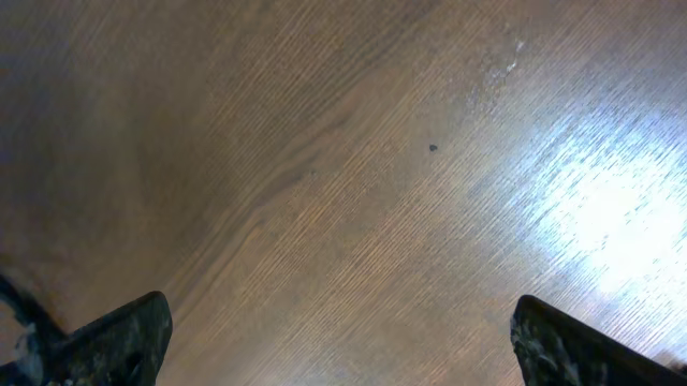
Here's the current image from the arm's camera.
1. What depth does the camera see the spot at (x=525, y=106) at in cm?
about 23.6 centimetres
2. The spot at (x=505, y=45) is how far from the camera in cm?
about 23.0 centimetres
3. How far apart are the spot at (x=525, y=106) and the spot at (x=112, y=303) in real space, point to point in cm?
about 33.9 centimetres
4. What's the camera's distance to the spot at (x=638, y=300) in cm?
about 25.8 centimetres
5. From this vantage point, how far off is the spot at (x=296, y=270) in cm?
about 26.0 centimetres
6. How far would I have to move to get from the spot at (x=505, y=45) to the spot at (x=430, y=273) in a straight line in cm?
about 16.6 centimetres
